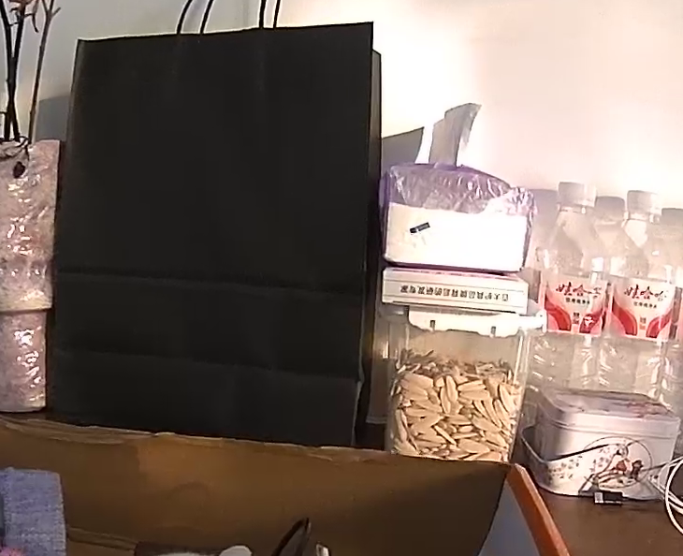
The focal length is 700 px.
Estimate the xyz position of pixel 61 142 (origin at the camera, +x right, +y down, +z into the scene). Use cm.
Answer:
(-23.3, -12.2, 55.4)

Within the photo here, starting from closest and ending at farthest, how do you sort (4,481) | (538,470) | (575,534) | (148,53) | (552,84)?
(4,481) < (575,534) < (538,470) < (148,53) < (552,84)

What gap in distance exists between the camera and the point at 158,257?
527mm

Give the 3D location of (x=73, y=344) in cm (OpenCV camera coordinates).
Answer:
(-21.9, 5.1, 53.9)

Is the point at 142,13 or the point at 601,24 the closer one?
the point at 601,24

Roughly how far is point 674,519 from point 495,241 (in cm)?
23.0

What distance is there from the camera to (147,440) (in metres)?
0.332

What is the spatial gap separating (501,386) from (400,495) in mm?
185

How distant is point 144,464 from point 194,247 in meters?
0.224

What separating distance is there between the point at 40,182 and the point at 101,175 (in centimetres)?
6.0

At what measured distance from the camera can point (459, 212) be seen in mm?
468

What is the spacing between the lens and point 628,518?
431 mm

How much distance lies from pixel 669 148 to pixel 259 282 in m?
0.381

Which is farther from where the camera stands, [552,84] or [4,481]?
[552,84]

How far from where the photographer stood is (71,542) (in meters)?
0.336

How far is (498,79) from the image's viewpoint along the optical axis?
1.921 ft

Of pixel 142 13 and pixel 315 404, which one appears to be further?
pixel 142 13

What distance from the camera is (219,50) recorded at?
519mm

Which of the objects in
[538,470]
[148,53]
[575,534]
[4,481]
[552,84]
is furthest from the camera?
[552,84]

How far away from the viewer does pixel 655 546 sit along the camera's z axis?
0.389m

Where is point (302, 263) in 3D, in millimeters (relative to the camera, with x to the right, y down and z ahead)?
(-28, -11, 507)

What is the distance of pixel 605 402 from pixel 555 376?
5.6 centimetres

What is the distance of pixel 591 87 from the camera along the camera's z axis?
0.576m
